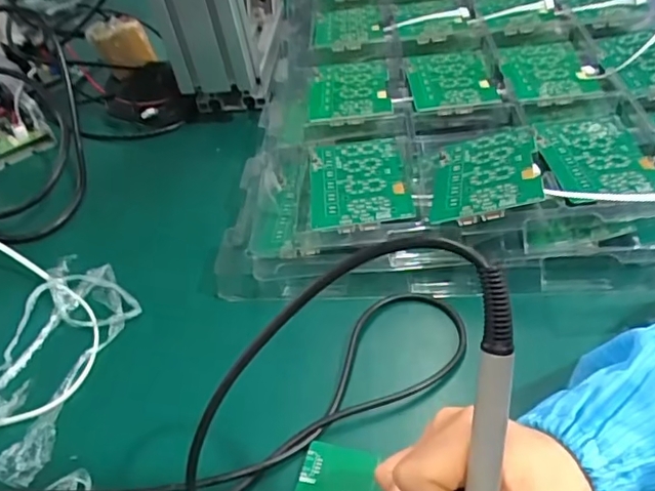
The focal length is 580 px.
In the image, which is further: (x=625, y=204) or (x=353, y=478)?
(x=625, y=204)

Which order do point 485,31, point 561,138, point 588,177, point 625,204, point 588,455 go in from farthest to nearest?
point 485,31, point 561,138, point 588,177, point 625,204, point 588,455

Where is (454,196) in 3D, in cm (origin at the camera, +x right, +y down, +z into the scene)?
(9.7, -3.8, 44.2)

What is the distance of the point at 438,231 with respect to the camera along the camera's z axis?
426mm

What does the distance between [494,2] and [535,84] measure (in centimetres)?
22.3

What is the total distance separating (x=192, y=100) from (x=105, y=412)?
38.5 cm

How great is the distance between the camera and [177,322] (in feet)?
1.52

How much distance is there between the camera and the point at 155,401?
41.7 centimetres

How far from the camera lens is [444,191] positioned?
45.4cm

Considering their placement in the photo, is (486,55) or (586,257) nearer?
(586,257)

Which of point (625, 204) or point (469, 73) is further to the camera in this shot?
point (469, 73)

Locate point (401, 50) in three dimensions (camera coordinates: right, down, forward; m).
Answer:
(0.086, -0.225, 0.672)

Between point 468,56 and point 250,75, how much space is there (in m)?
0.24

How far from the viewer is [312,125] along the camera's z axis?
0.56 metres

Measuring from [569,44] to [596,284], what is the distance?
1.122 ft

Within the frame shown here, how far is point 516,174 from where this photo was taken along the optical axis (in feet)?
1.43

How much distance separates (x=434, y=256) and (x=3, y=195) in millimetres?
473

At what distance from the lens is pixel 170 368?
436mm

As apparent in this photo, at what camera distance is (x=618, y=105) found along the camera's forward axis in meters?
0.54

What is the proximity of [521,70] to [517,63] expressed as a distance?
0.058 ft

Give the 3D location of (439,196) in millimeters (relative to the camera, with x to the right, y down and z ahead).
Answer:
(87, -38, 452)

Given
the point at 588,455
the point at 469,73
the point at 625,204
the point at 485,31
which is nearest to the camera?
the point at 588,455

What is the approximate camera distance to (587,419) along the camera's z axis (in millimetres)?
260
